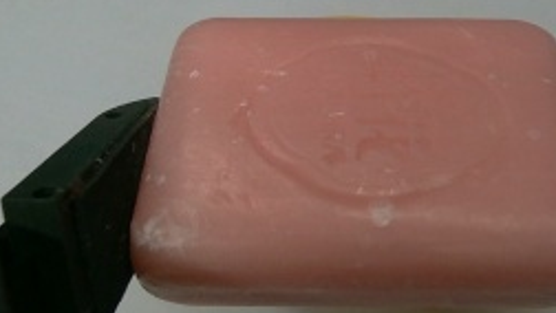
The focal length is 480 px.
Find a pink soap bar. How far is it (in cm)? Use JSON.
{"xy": [373, 170], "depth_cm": 7.3}
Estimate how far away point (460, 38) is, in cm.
8.8
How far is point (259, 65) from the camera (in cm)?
8.6
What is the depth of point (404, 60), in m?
0.085
